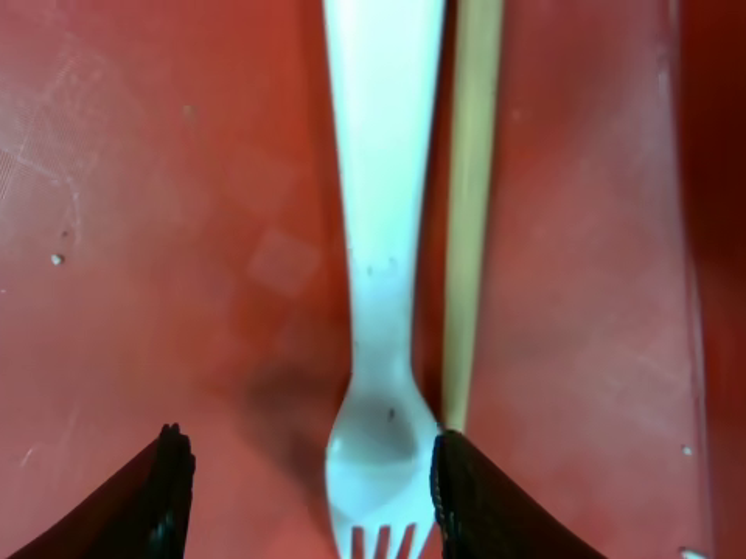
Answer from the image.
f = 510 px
> the red tray at (48, 280) less than 4.3 cm from the end effector fingertips
Yes or no?
No
> the white fork at (383, 233) less than 9 cm from the end effector fingertips
Yes or no?
Yes
> the wooden stick at (471, 233) less than 4 cm from the end effector fingertips
Yes or no?
No
